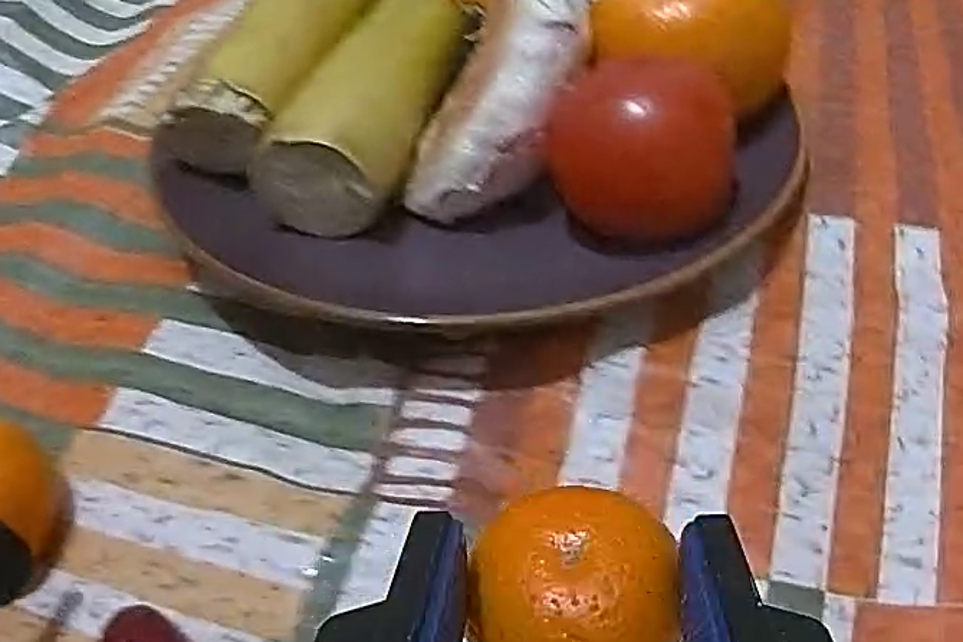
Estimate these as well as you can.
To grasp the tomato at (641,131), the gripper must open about 1.8 in.
